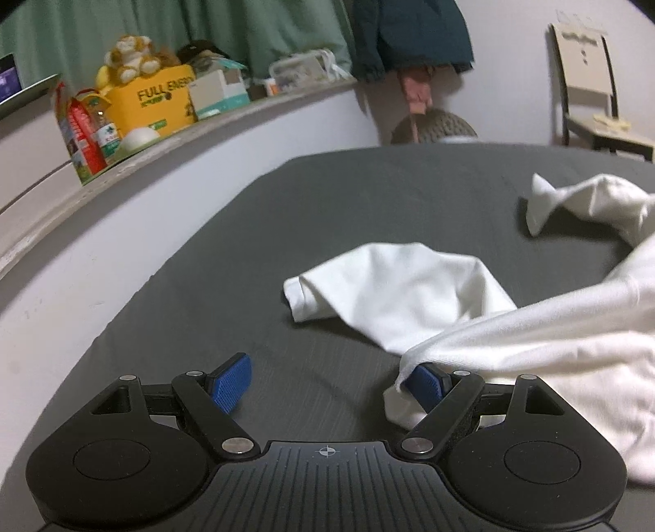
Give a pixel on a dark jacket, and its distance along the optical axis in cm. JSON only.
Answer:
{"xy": [409, 32], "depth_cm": 89.6}

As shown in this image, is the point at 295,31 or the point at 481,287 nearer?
the point at 481,287

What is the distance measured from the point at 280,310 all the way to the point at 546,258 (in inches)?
10.24

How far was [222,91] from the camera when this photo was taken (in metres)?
0.800

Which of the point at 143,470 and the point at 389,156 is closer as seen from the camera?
the point at 143,470

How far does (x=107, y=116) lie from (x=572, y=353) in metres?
1.087

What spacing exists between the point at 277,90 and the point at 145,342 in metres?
1.155

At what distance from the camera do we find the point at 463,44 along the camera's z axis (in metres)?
0.918

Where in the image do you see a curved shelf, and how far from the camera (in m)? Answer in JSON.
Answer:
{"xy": [179, 138], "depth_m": 0.399}

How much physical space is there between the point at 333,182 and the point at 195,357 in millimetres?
357

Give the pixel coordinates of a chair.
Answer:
(585,82)

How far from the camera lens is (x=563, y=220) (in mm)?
257

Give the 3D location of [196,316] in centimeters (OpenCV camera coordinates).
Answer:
(-13.4, 3.6, 30.0)

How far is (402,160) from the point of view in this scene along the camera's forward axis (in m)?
0.507

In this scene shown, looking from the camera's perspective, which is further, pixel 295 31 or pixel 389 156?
pixel 295 31

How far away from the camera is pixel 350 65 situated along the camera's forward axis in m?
1.052

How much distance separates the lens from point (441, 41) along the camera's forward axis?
2.971 ft

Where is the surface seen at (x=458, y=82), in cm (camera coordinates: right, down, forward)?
(71.2, -106.2, 127.1)

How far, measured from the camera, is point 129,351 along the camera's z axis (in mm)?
271

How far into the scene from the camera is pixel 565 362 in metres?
0.101
